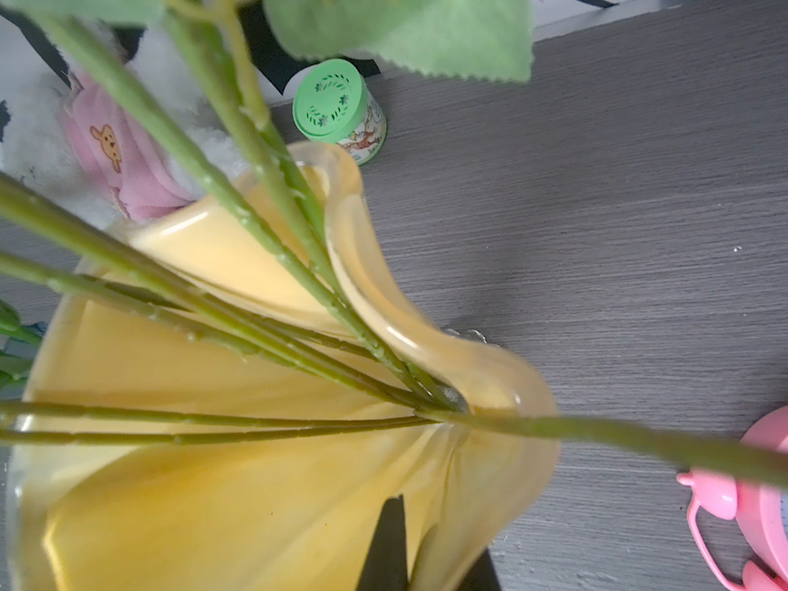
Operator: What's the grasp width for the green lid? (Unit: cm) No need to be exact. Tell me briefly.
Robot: roughly 7 cm
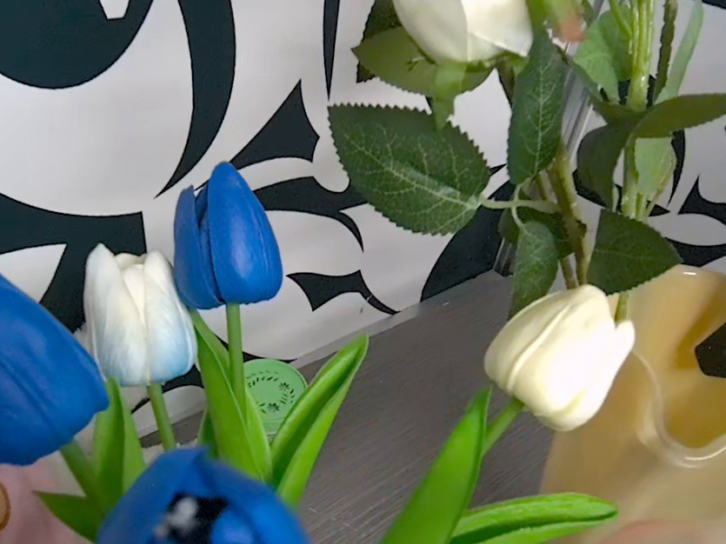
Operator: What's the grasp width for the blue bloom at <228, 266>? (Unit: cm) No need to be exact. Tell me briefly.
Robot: roughly 3 cm
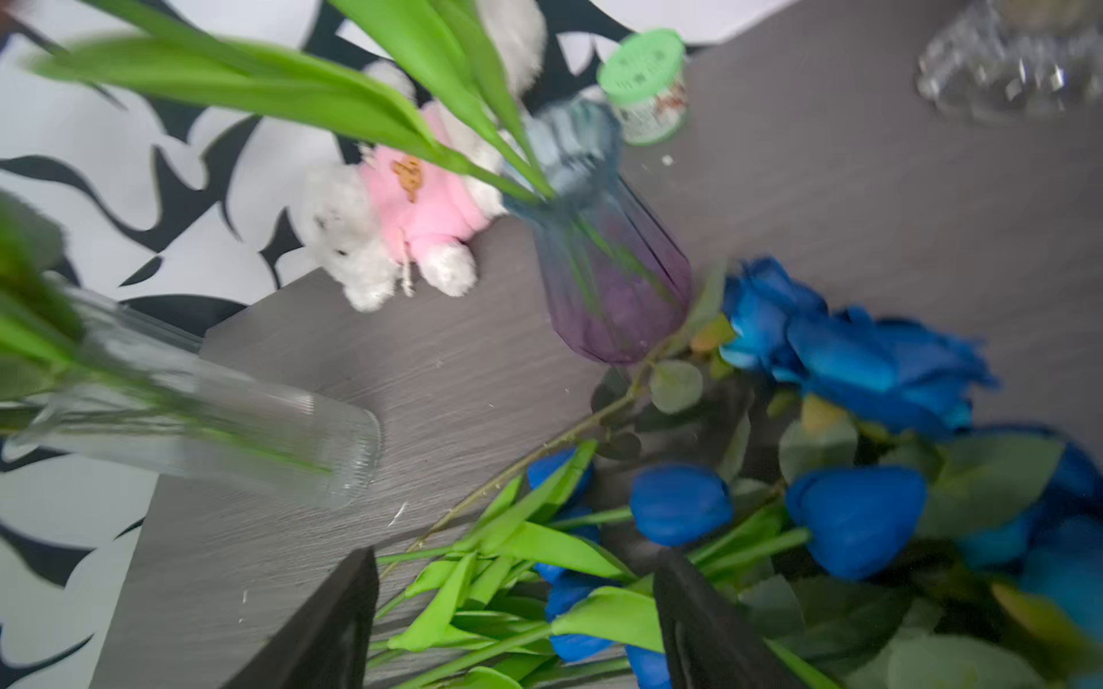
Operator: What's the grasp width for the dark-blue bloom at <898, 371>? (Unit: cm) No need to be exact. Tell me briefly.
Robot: roughly 4 cm
